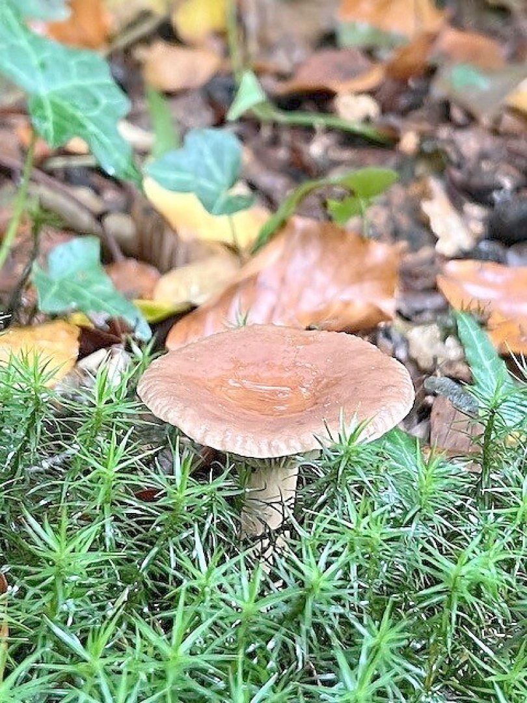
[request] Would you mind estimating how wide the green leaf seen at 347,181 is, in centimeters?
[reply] Just about 1.4 centimeters.
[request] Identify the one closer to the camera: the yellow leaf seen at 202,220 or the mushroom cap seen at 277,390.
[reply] The mushroom cap is nearer.
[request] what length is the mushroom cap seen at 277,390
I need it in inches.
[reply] It's about 2.3 inches long.
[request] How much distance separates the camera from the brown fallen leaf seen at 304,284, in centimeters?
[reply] Roughly 36.8 centimeters from the viewpoint.
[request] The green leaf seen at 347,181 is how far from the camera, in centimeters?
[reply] Around 37.8 centimeters.
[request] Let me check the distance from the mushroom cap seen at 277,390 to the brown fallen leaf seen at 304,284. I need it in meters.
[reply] About 0.084 meters apart.
